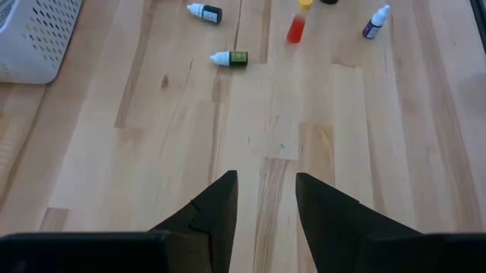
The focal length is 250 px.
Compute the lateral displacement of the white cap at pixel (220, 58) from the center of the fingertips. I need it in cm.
left 4 cm

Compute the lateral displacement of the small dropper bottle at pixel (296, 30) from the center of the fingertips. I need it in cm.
right 6 cm

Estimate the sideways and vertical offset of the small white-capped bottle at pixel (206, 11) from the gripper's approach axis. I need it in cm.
left 6 cm, up 10 cm

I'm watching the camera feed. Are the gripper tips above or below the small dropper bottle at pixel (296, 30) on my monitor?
below

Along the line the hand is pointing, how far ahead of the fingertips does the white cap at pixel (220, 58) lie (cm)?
approximately 23 cm

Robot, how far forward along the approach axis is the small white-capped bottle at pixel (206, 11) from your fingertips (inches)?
approximately 11 in

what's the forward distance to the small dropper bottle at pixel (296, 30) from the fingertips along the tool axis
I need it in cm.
approximately 26 cm

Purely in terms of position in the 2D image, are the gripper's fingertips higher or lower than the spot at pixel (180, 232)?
higher

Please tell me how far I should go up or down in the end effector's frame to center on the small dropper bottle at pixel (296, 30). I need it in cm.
up 8 cm

